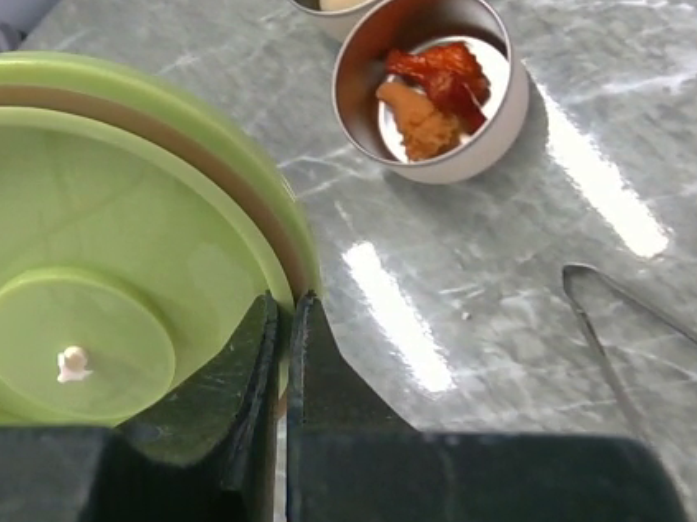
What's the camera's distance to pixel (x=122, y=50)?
About 60.0 centimetres

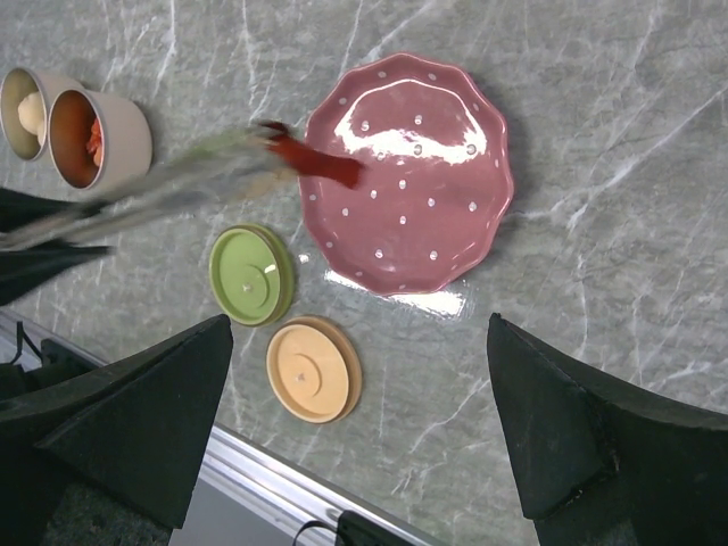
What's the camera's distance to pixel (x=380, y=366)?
About 43.1 centimetres

